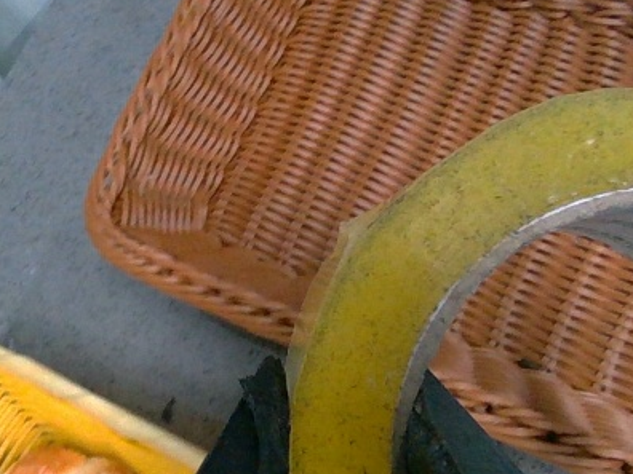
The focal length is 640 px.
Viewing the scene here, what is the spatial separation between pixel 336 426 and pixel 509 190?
39mm

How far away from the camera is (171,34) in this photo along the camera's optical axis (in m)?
0.311

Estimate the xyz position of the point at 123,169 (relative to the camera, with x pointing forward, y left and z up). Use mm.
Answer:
(293, 90, 31)

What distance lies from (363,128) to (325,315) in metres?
0.255

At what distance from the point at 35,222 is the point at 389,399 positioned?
339mm

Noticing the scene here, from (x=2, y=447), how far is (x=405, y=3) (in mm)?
308

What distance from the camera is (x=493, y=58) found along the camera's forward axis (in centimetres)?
33.0

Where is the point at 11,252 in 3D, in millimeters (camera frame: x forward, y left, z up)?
(369, 181, -9)

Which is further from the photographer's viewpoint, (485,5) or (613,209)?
(485,5)

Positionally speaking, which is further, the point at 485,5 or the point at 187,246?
the point at 485,5

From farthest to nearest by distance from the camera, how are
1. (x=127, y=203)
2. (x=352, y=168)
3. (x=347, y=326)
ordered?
(x=352, y=168) → (x=127, y=203) → (x=347, y=326)

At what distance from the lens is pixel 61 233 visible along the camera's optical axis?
0.366 meters

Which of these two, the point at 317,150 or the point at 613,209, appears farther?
the point at 317,150

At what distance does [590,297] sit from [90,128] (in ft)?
0.971

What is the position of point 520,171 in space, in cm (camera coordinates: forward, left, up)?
(8.8, -2.7, 0.9)

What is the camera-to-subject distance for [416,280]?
0.284ft

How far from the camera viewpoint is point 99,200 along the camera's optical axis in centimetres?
28.8

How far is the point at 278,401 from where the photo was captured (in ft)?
0.275

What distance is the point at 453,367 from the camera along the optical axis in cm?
24.3

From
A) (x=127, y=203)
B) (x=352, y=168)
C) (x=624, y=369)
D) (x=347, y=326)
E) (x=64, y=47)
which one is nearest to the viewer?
(x=347, y=326)

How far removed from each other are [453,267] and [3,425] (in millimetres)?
283

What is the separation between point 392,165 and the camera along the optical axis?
323 mm

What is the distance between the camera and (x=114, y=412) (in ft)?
0.828
